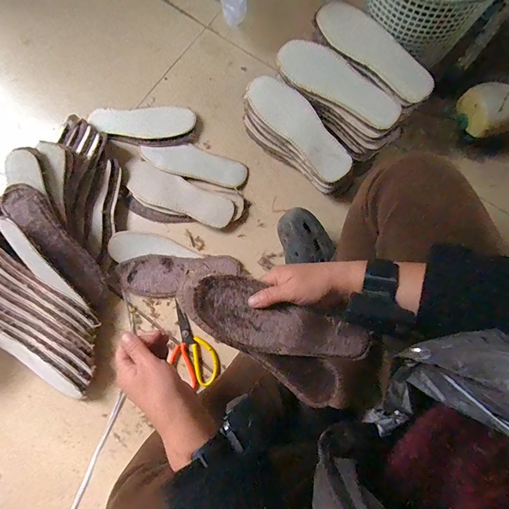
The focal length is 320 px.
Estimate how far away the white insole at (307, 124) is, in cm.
56.5
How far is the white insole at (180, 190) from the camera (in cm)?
66.3
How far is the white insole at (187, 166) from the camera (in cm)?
68.1
